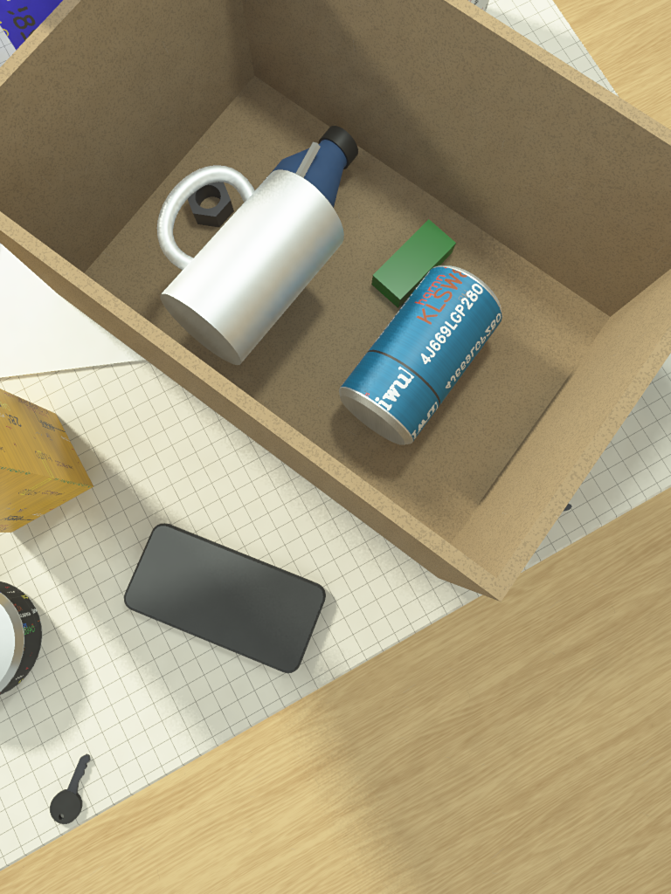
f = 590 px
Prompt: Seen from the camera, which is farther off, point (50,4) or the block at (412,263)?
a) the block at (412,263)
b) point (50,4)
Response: a) the block at (412,263)

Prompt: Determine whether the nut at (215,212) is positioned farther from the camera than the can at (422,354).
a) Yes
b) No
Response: a) Yes

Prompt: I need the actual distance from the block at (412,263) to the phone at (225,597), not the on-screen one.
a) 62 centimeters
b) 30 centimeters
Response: b) 30 centimeters

